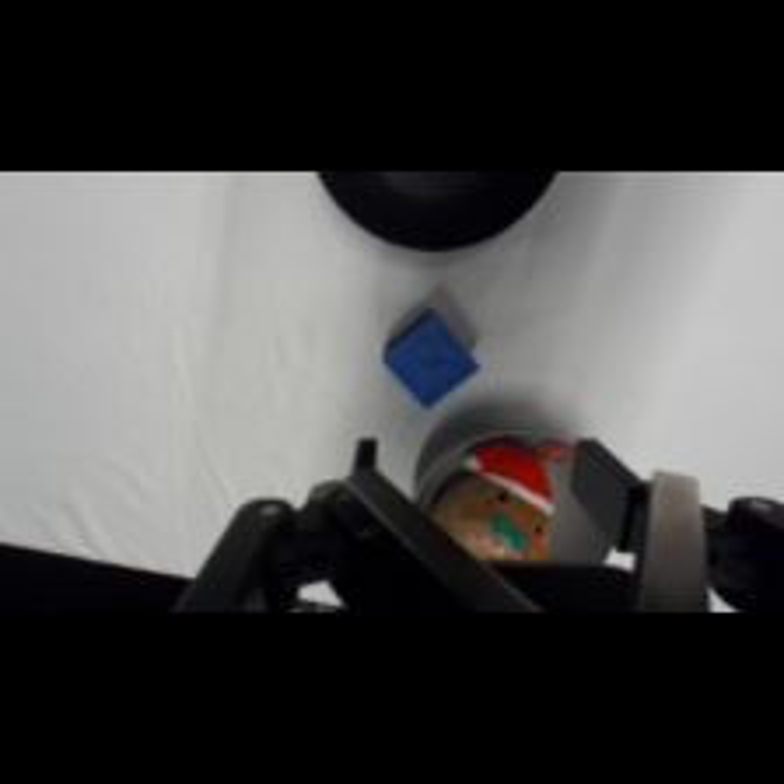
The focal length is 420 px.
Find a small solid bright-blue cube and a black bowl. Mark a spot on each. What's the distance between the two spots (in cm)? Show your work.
Small solid bright-blue cube: at (428, 362), depth ≈ 32.8 cm
Black bowl: at (421, 211), depth ≈ 33.2 cm
Gap across the image ≈ 11.9 cm
Depth gap = 33.2 - 32.8 = 0.4 cm
Straight-line distance = sqrt(gap across the image^2 + depth gap^2) = sqrt(11.9^2 + 0.4^2) = 11.9 cm
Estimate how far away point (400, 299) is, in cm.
36.4
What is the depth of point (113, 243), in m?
0.354
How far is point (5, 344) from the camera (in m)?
0.380
